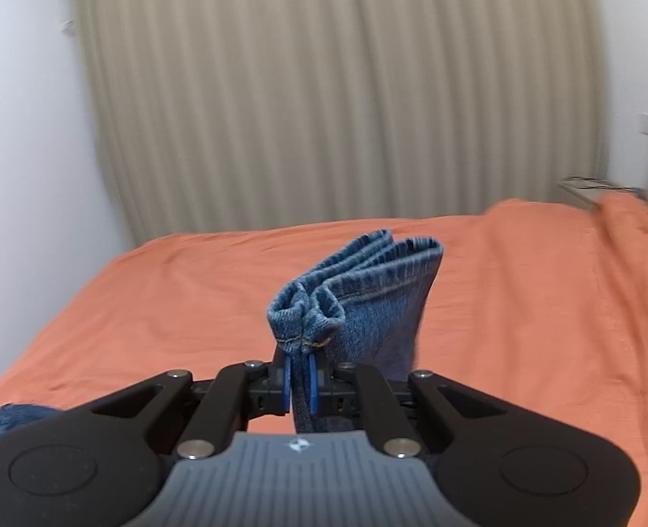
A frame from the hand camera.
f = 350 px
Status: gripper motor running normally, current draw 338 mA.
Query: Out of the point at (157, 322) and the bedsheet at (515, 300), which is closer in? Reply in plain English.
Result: It looks like the bedsheet at (515, 300) is nearer.
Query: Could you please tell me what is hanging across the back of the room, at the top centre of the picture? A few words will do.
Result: Beige pleated curtains
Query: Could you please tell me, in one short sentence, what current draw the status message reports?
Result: The reported current draw is 338 mA.
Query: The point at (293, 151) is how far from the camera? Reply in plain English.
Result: Its depth is about 1265 millimetres.
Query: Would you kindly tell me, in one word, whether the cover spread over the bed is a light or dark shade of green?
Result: Orange
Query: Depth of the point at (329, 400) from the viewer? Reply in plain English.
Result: Close to 91 millimetres.
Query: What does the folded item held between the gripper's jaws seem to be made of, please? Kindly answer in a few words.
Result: Blue denim fabric
